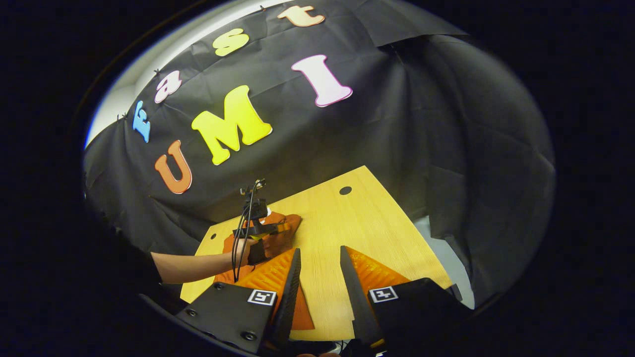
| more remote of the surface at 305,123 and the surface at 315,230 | The surface at 305,123 |
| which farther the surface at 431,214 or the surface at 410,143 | The surface at 431,214 |
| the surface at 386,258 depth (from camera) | 32 centimetres |
